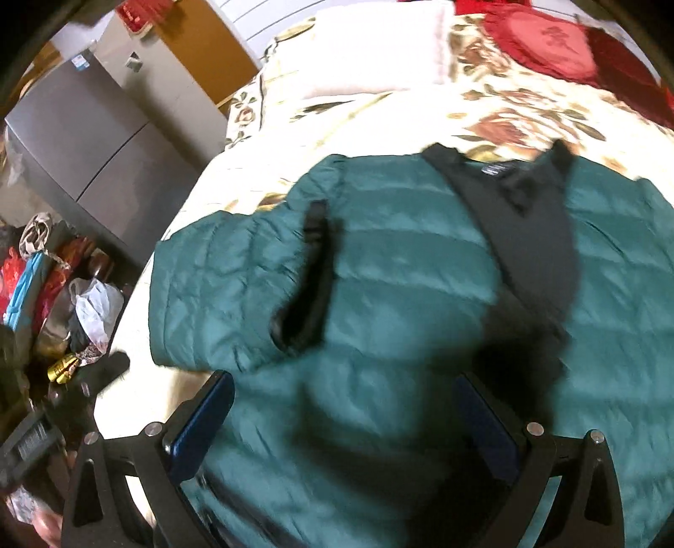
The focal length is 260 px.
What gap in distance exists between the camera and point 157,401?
0.867 ft

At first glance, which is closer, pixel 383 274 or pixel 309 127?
pixel 383 274

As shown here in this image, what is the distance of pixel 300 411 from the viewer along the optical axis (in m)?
0.155

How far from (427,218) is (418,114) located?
287 millimetres

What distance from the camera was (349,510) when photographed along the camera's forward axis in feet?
0.365

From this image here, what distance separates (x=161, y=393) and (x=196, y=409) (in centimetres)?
27.9

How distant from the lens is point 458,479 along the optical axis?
0.102 m

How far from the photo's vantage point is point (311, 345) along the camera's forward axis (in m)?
0.176

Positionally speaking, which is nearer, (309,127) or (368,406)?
(368,406)

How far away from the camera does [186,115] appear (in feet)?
3.325

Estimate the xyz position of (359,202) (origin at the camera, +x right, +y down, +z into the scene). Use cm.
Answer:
(1.8, -9.0, 22.9)

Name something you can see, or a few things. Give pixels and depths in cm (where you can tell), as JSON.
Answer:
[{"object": "grey fridge", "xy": [84, 139]}, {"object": "jacket", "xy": [400, 270], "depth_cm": 17.9}]

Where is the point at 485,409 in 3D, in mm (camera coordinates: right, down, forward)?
(53, 40, 77)

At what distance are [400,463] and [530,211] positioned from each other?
0.632ft

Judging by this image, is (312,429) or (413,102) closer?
(312,429)

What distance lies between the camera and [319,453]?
0.446ft

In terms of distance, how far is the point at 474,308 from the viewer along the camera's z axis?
148 millimetres

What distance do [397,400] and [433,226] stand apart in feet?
0.430
